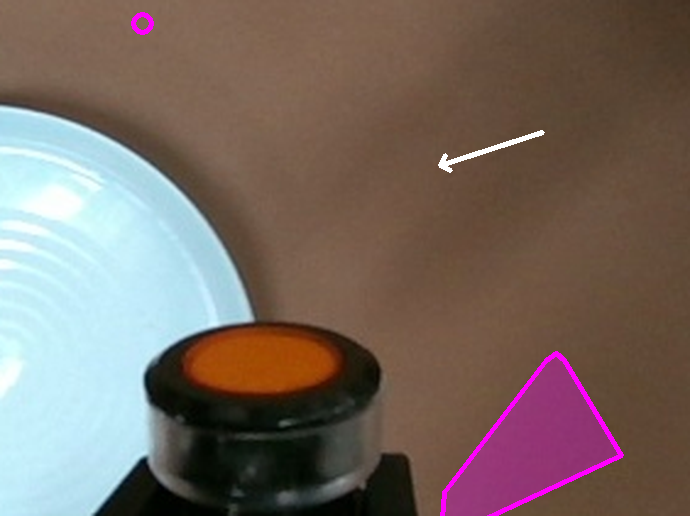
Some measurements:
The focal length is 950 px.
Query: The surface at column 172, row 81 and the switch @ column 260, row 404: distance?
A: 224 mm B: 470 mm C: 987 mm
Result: A
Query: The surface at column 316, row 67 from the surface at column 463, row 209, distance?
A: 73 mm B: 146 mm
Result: A
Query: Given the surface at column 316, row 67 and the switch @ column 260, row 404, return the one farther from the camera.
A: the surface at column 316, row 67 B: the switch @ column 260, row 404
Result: A
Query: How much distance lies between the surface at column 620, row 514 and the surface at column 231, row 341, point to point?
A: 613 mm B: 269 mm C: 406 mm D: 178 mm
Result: B
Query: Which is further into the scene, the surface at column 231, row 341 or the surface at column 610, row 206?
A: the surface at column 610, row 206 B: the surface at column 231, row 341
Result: A
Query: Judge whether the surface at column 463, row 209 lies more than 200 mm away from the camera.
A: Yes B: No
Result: A
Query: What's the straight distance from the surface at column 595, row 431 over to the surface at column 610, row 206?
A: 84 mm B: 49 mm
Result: A
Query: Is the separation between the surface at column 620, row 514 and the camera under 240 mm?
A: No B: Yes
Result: A
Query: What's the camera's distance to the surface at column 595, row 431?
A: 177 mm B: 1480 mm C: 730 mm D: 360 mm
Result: D
